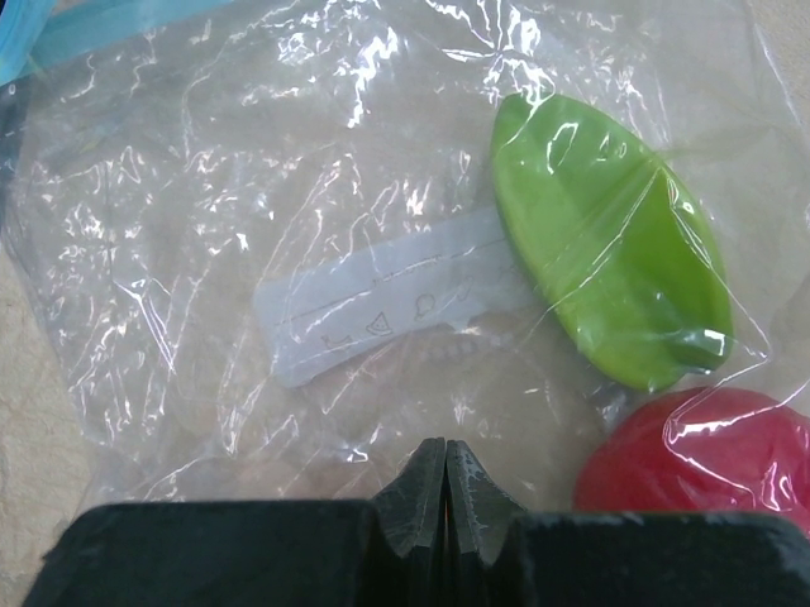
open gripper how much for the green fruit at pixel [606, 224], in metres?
0.044
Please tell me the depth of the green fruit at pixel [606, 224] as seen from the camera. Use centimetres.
14.1
